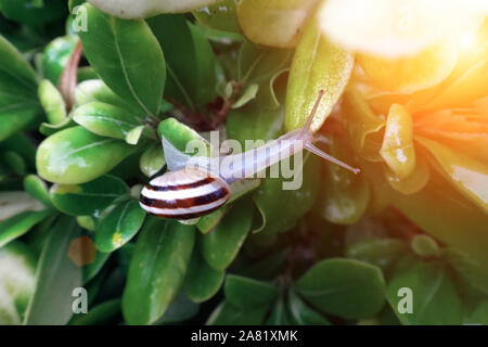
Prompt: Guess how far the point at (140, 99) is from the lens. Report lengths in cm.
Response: Depth: 17 centimetres.

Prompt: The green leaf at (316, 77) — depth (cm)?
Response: Maybe 16 centimetres.

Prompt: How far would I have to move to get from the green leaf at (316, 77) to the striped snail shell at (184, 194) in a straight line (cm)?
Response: It comes to 4 centimetres.

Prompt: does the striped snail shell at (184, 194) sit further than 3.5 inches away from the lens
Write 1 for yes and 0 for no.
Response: 1

